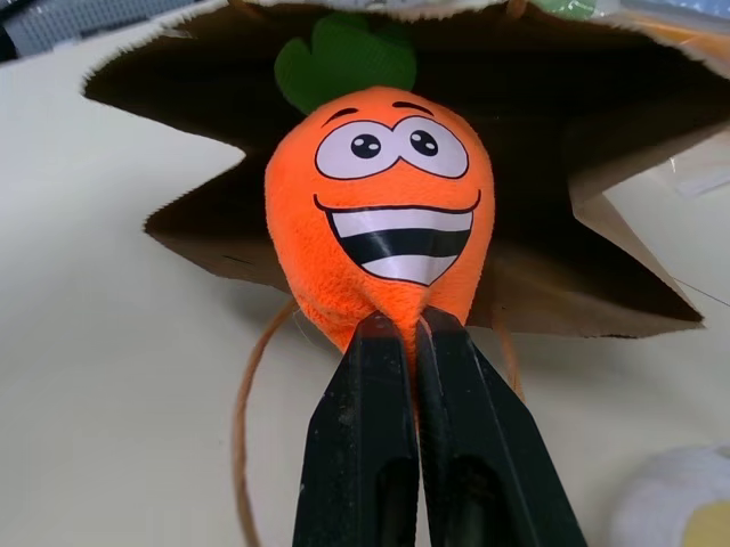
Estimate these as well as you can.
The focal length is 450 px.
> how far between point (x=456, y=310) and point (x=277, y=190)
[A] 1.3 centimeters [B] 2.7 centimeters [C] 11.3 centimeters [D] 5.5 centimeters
D
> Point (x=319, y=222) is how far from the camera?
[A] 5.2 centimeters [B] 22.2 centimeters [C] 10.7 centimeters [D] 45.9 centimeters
C
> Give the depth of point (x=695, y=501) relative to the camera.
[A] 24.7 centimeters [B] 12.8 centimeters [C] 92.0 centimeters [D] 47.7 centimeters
B
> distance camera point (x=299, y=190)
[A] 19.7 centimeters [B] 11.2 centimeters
B
